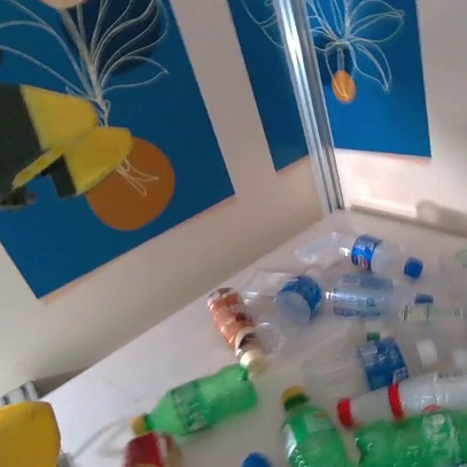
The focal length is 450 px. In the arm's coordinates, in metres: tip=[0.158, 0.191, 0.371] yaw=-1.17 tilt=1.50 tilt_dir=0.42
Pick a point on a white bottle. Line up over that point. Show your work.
White bottle: pixel (449, 390)
Where the gripper would land: below the picture
Offset right in the picture ≈ 0.099 m
Offset up in the picture ≈ 0.271 m
Picture right, in the arm's axes = (cos(yaw), sin(yaw)) = (cos(-1.17), sin(-1.17)) = (0.390, -0.921)
Picture up, in the arm's axes = (-sin(yaw), cos(yaw)) = (0.921, 0.390)
Move = offset right · picture right + offset up · picture up = 0.099 · (0.390, -0.921) + 0.271 · (0.921, 0.390) = (0.288, 0.015) m
New position = tip + move = (0.158, 0.191) + (0.288, 0.015) = (0.446, 0.206) m
Length of the move = √(0.288² + 0.015²) = 0.288 m
Lined up already (within 0.02 m)? 0.288 ≥ 0.02, so no
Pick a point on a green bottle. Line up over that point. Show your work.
Green bottle: pixel (414, 437)
Where the gripper would land: below the picture
Offset right in the picture ≈ 0.051 m
Offset up in the picture ≈ 0.222 m
Picture right, in the arm's axes = (cos(yaw), sin(yaw)) = (cos(-1.17), sin(-1.17)) = (0.390, -0.921)
Picture up, in the arm's axes = (-sin(yaw), cos(yaw)) = (0.921, 0.390)
Move = offset right · picture right + offset up · picture up = 0.051 · (0.390, -0.921) + 0.222 · (0.921, 0.390) = (0.224, 0.040) m
New position = tip + move = (0.158, 0.191) + (0.224, 0.040) = (0.382, 0.231) m
Length of the move = √(0.224² + 0.040²) = 0.228 m
Lined up already (within 0.02 m)? 0.228 ≥ 0.02, so no
